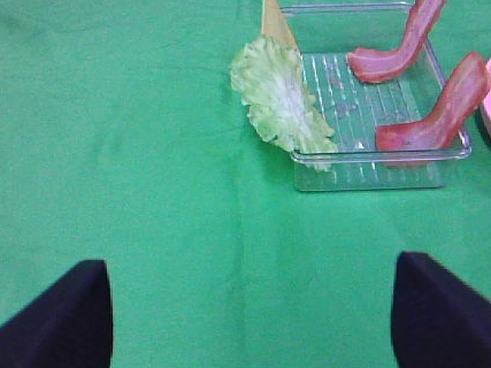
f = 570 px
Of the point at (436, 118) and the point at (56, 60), the point at (436, 118) is higher.
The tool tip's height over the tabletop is 248 millimeters.
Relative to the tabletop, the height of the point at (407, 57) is 24 millimeters.
